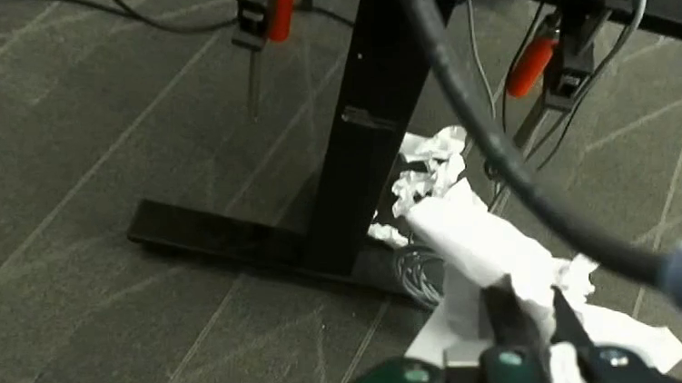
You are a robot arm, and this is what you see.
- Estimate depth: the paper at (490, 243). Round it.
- 0.16 m
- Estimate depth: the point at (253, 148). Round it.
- 1.25 m
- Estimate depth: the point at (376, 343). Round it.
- 1.09 m
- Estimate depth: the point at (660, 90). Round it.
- 1.55 m
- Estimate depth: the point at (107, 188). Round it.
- 1.16 m
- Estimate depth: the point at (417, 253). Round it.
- 0.88 m
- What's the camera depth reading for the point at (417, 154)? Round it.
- 1.27 m
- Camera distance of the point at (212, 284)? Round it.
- 1.10 m
